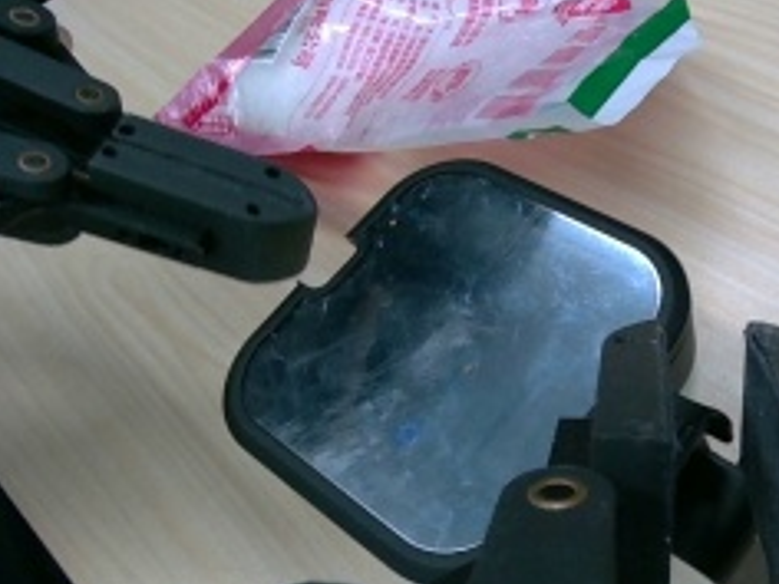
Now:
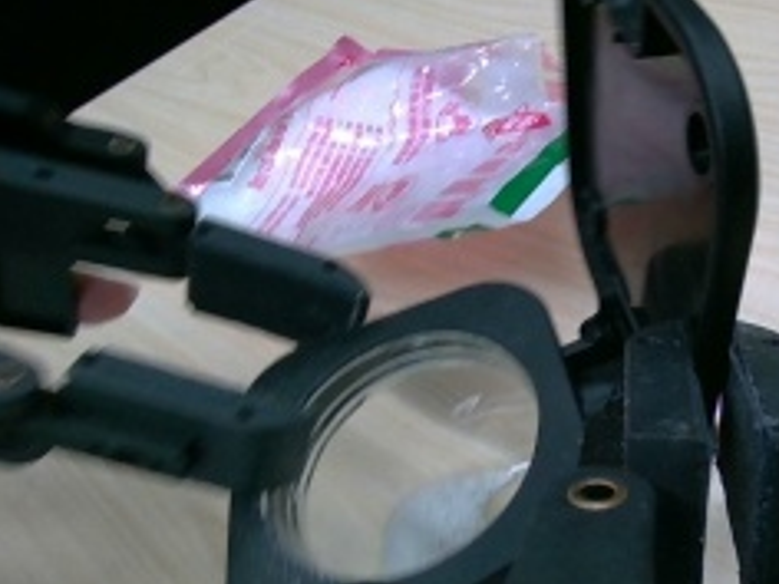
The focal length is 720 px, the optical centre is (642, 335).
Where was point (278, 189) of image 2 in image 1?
[325, 69]
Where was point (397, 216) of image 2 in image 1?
[459, 109]
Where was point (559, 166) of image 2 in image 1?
[645, 60]
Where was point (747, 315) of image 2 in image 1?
out of view
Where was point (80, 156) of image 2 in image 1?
moved
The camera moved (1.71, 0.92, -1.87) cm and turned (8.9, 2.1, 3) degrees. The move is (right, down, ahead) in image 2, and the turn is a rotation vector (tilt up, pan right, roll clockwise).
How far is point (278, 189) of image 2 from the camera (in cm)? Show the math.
Same point in image 1: (325, 69)
Lens distortion: small
Without the rotation = (325, 69) rotated by (-8.9, -2.1, -3) degrees = (297, 204)
Parallax in x = 297 - 278 = 19 px
Pixels from centre = 297 - 642 = -345 px
Depth = (focal length · move right - pixels from centre · move ahead) / parallax = (720 · 1.71 - (-345) · (-1.87)) / 19 = (1231.2 - 645.15) / 19 = 586.05 / 19 = 30.8 cm
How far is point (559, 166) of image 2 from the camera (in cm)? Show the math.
Same point in image 1: (645, 60)
Lens distortion: small
Without the rotation = (645, 60) rotated by (-8.9, -2.1, -3) degrees = (608, 183)
Parallax in x = 608 - 559 = 49 px
Pixels from centre = 608 - 642 = -34 px
Depth = (focal length · move right - pixels from centre · move ahead) / parallax = (720 · 1.71 - (-34) · (-1.87)) / 49 = (1231.2 - 63.58) / 49 = 1167.62 / 49 = 23.8 cm
